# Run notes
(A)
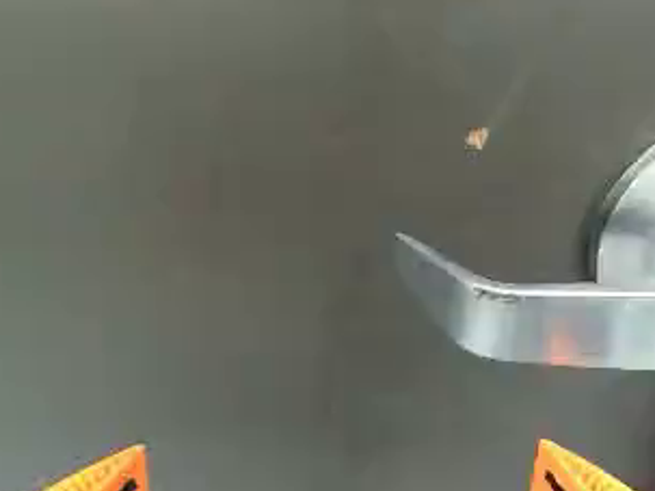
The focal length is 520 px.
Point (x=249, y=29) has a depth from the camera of 18.2 cm.
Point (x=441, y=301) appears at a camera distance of 15.9 cm.
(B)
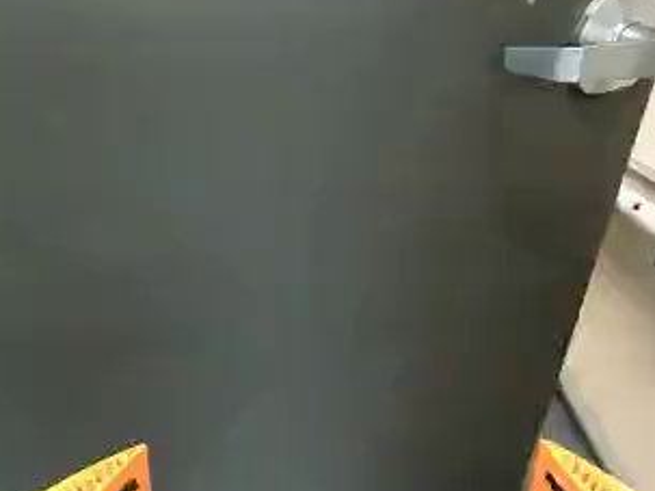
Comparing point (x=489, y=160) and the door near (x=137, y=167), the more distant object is point (x=489, y=160).
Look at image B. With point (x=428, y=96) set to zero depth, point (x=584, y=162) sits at 9.1 cm.
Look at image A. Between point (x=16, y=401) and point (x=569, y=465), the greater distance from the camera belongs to point (x=16, y=401).
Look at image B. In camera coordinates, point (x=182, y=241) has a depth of 39.7 cm.
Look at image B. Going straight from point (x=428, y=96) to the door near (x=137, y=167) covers 23.0 cm.
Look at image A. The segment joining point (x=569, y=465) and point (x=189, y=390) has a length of 16.2 cm.
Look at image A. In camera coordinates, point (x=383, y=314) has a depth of 21.6 cm.
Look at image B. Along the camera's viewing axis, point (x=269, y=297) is 44.6 cm out.
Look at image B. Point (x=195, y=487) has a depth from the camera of 49.5 cm.
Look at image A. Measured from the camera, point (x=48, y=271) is 21.2 cm away.
